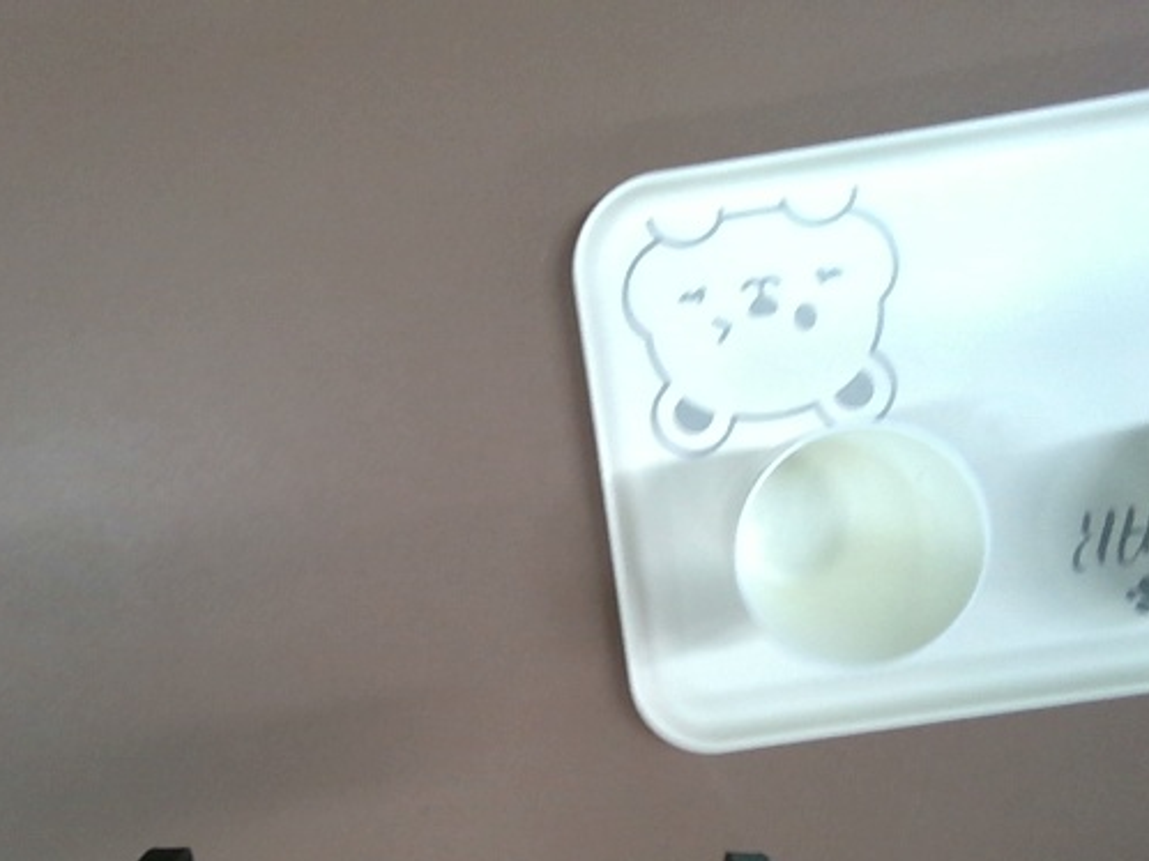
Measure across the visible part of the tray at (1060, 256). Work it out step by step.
Real span ≈ 22.4 cm
Edges: (901, 134), (981, 713)
Apparent span = √((981 − 901)² + (713 − 134)²) = 585 px
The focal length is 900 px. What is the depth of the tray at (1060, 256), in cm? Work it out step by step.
Distance from the camera = focal length × real span / apparent span = 900 × 22.4 / 585 = 34.5 cm
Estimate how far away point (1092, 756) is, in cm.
36.3
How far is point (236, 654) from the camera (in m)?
0.37
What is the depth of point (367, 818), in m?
0.38
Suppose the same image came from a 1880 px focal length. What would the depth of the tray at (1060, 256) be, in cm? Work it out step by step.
Distance from the camera = focal length × real span / apparent span = 1880 × 22.4 / 585 = 72.0 cm
